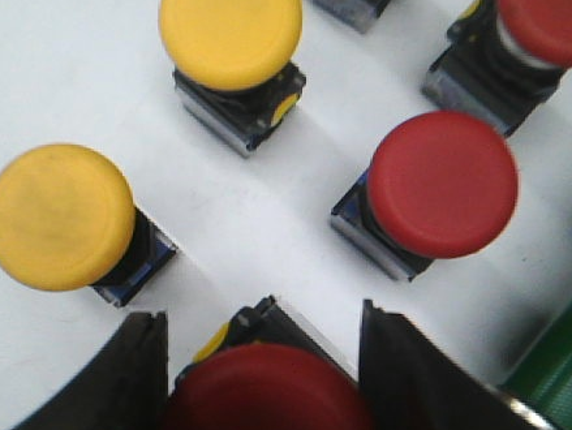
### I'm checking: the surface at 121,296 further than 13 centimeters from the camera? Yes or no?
yes

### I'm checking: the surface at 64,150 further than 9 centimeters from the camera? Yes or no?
yes

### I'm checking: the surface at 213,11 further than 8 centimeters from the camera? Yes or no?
yes

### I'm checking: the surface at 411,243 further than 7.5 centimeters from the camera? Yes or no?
yes

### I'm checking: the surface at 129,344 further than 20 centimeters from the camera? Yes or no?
no

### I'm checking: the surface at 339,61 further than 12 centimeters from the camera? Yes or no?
yes

